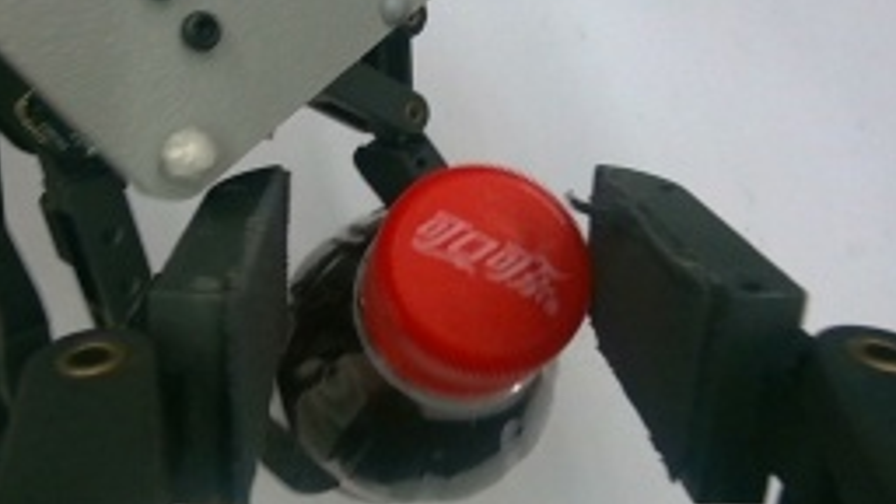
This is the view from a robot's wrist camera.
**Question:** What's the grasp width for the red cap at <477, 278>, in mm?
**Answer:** Approx. 29 millimetres

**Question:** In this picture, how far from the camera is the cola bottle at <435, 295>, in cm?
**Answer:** Approx. 9.1 centimetres

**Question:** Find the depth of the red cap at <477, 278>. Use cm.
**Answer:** Approx. 9.2 centimetres

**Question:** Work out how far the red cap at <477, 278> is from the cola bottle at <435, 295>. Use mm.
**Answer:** Approx. 6 millimetres

